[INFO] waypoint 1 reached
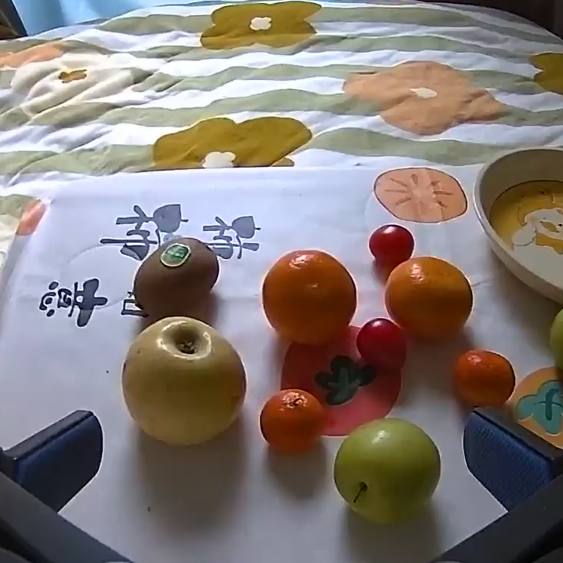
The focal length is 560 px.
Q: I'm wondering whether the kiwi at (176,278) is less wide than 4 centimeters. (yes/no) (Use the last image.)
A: No
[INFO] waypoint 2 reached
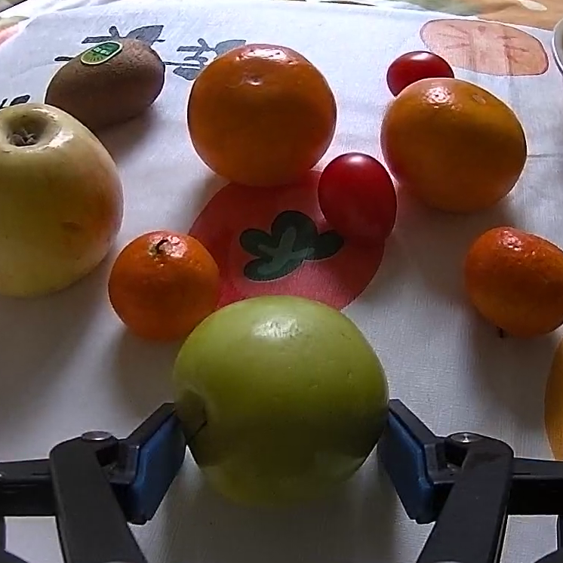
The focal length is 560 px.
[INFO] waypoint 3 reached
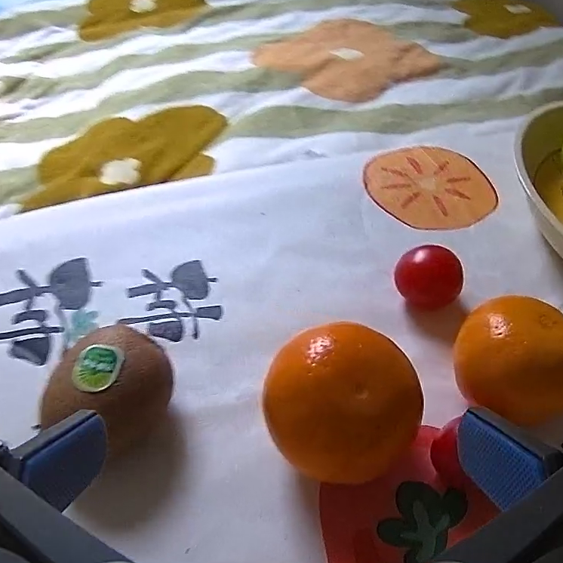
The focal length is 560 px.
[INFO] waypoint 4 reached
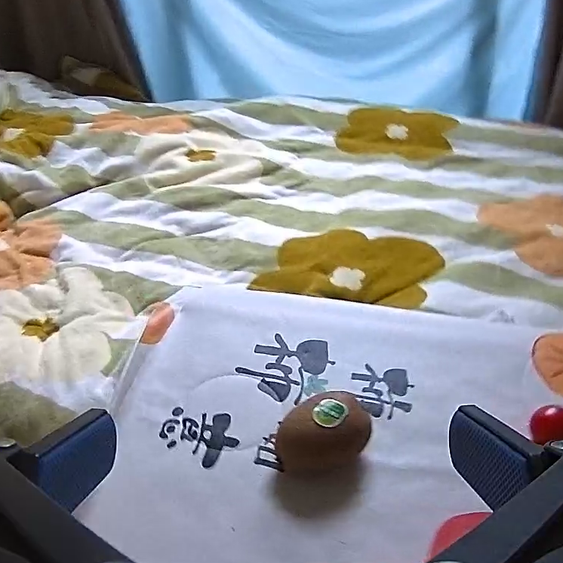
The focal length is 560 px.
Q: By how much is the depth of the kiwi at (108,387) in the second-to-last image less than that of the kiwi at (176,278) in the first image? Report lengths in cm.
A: 17.1 centimeters
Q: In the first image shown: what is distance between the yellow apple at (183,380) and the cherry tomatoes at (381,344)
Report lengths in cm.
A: 12.7 centimeters
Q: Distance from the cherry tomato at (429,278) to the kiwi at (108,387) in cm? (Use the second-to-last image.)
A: 15.4 centimeters
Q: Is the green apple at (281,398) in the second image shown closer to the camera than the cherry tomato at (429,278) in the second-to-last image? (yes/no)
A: Yes
